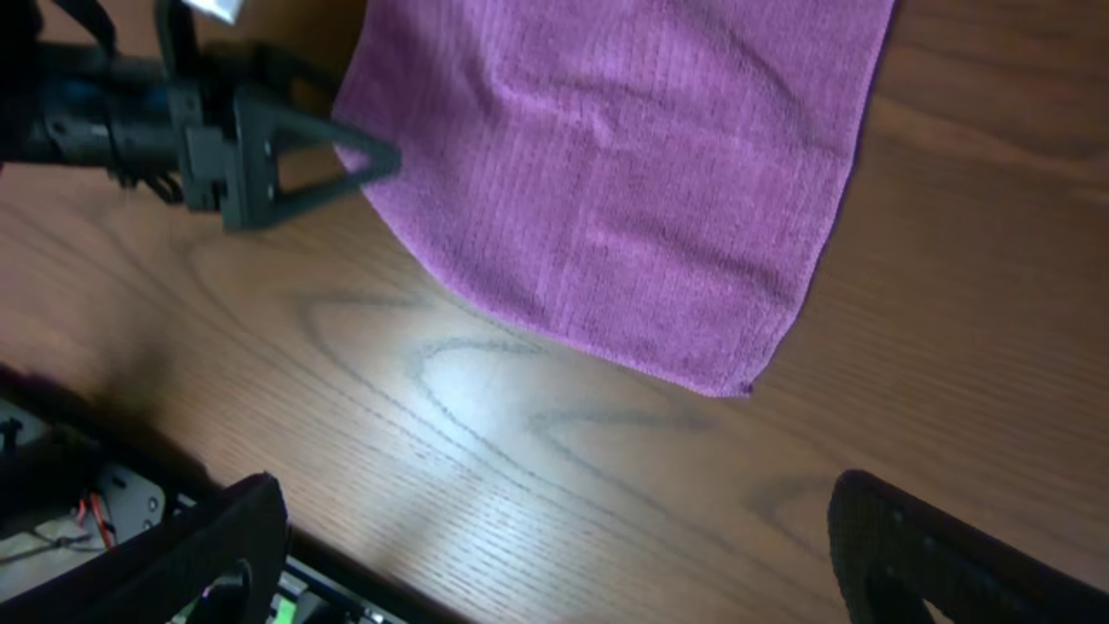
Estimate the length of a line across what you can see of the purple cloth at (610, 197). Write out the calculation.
Real span: about 27.9 cm
Endpoints: (369, 197), (839, 197)
Span in the image = 839 - 369 = 470 px
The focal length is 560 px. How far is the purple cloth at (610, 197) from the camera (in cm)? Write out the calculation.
Depth = focal length * real span / span in the image = 560 * 27.9 / 470 = 33.2 cm
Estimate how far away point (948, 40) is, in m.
0.284
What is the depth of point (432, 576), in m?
0.395
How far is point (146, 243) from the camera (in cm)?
43.4
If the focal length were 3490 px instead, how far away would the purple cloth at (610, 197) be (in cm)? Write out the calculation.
Depth = focal length * real span / span in the image = 3490 * 27.9 / 470 = 207.2 cm
